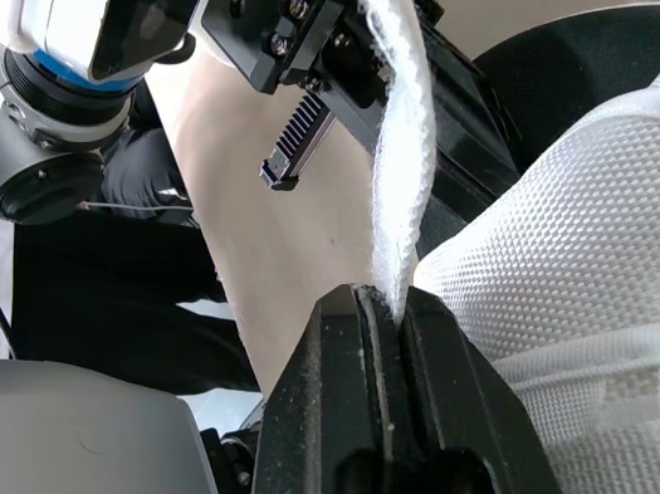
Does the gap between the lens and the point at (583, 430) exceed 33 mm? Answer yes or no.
yes

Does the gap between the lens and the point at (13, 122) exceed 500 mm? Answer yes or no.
no

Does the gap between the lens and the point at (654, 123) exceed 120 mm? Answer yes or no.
no

